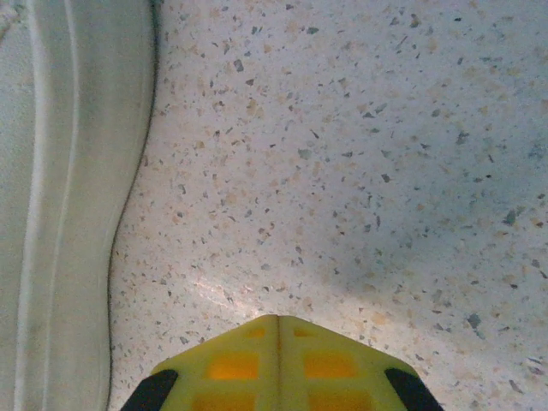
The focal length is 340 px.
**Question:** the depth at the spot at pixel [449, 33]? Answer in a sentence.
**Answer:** The distance between the lens and the spot at pixel [449, 33] is 9.2 cm.

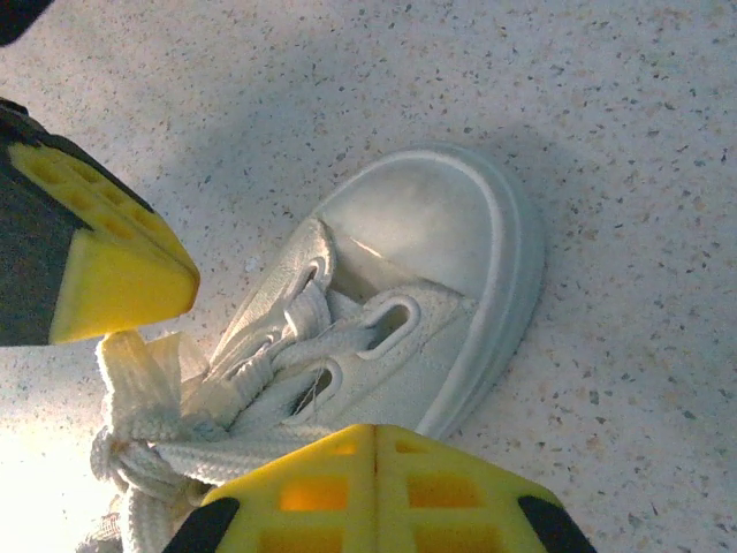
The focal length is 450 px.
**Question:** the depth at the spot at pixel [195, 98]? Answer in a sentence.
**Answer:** The distance between the lens and the spot at pixel [195, 98] is 27.8 cm.

